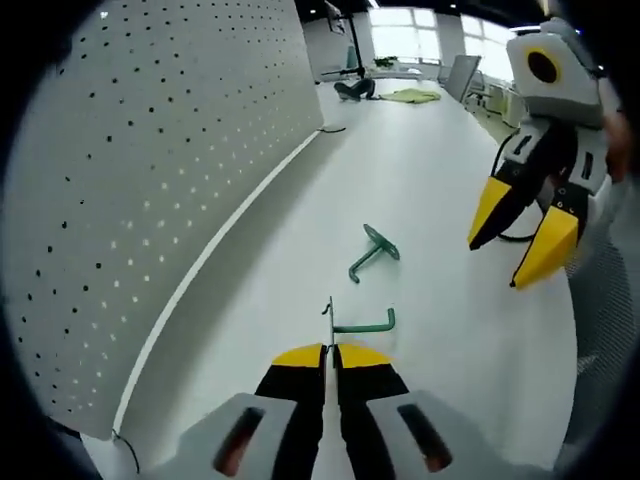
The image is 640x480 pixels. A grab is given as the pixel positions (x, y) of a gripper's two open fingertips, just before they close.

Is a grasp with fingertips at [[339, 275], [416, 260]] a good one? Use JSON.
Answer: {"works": false, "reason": "slips"}

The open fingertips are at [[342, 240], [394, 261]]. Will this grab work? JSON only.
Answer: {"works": false, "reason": "slips"}

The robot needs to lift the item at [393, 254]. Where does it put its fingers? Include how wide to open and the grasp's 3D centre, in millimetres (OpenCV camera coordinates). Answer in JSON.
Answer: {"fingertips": [[332, 260], [412, 242]], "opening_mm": 76, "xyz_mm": [43, 6, 184]}

